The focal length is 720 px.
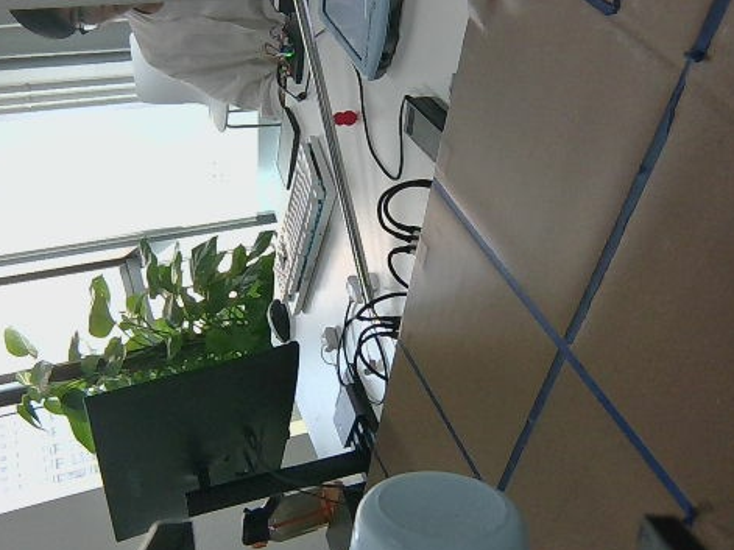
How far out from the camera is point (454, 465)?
0.82 meters

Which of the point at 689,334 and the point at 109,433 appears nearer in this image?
the point at 689,334

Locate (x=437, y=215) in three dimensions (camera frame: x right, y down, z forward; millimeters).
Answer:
(72, -61, 749)

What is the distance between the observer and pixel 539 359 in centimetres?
62.4

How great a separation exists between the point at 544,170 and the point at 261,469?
3.061 ft

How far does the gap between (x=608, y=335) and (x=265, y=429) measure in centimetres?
80.9

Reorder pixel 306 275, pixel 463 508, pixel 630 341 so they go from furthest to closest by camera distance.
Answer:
pixel 306 275 > pixel 630 341 > pixel 463 508

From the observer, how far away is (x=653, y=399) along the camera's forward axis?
19.83 inches

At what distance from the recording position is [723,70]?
1.330ft

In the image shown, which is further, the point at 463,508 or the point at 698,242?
the point at 698,242

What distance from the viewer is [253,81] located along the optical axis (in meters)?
1.72

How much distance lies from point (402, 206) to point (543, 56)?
41.3 centimetres

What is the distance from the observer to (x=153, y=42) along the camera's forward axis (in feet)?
5.29

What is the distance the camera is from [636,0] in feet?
1.49

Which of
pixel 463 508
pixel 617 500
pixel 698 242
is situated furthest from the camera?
pixel 617 500

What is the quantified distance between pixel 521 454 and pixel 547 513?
0.186ft

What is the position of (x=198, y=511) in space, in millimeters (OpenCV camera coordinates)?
(-275, 387, 1181)

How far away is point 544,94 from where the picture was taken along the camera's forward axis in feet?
1.81

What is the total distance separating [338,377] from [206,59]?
0.81 meters

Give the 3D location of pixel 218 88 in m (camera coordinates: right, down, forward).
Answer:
(-0.353, -0.446, 1.722)

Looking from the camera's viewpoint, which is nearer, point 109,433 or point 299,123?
point 109,433

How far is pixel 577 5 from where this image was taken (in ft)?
1.65

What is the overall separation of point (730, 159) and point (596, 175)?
0.373ft
